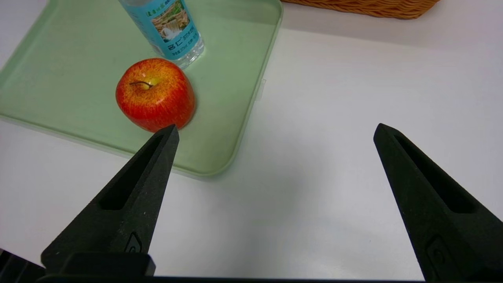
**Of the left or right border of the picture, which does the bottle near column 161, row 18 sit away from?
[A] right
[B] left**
[A]

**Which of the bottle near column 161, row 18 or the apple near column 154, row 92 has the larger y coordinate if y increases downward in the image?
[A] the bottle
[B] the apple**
[B]

